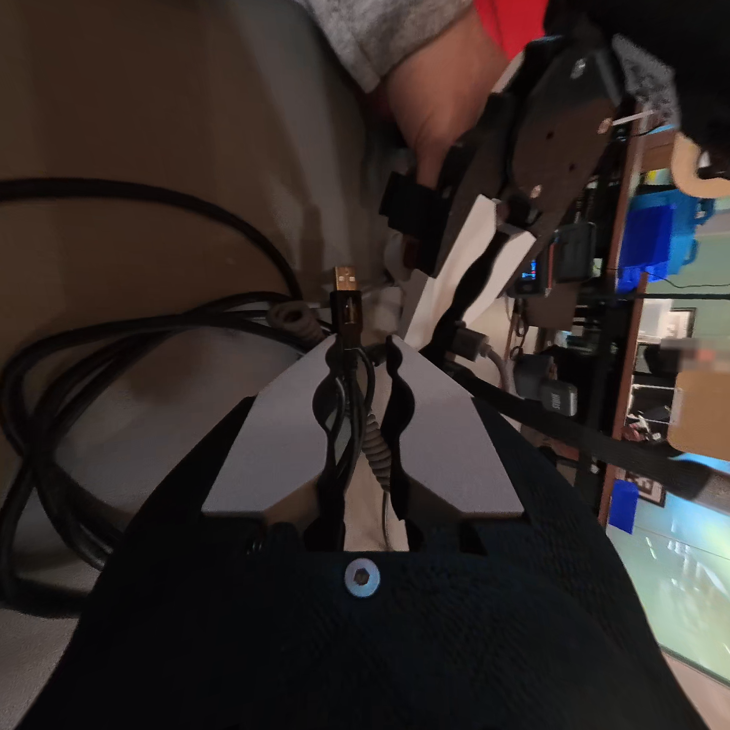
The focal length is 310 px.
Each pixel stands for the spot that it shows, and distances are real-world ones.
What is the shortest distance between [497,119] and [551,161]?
0.132 feet

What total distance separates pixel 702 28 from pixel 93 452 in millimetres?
236

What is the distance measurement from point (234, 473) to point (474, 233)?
14.3 centimetres

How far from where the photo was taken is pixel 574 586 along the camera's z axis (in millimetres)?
52

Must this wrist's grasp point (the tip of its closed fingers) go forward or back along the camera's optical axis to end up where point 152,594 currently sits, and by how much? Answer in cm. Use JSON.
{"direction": "back", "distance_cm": 10.2}

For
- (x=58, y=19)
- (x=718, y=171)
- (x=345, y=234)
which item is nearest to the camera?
(x=58, y=19)

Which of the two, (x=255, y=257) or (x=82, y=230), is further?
(x=255, y=257)

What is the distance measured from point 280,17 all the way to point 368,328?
15.8 centimetres

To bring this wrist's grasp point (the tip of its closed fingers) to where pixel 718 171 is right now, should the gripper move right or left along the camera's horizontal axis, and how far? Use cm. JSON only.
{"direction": "right", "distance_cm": 37.1}

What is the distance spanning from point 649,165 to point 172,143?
3.194m

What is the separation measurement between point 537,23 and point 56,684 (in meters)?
0.316

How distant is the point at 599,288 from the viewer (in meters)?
1.608

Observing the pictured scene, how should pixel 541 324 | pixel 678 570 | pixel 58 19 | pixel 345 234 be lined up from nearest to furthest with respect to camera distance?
pixel 58 19, pixel 345 234, pixel 541 324, pixel 678 570

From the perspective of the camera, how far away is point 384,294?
8.76 inches

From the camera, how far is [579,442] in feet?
0.433

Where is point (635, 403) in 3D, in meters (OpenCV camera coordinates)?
(1.208, 0.170, 1.365)

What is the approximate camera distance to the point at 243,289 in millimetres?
143

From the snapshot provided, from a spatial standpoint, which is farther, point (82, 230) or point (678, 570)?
point (678, 570)

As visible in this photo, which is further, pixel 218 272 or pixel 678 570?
pixel 678 570

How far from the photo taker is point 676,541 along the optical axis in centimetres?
270.7

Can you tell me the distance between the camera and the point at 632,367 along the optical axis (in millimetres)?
1311

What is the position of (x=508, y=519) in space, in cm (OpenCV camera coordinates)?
(2.9, 3.2, 6.3)

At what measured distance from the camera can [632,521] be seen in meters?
1.489

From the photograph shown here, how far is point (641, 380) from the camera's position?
4.535 feet

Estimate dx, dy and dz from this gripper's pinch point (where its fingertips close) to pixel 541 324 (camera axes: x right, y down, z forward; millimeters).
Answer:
(307, -56, 378)

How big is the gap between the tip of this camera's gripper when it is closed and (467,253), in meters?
0.066

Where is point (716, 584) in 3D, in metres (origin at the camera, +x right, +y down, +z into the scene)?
(2.928, 1.834, 2.554)
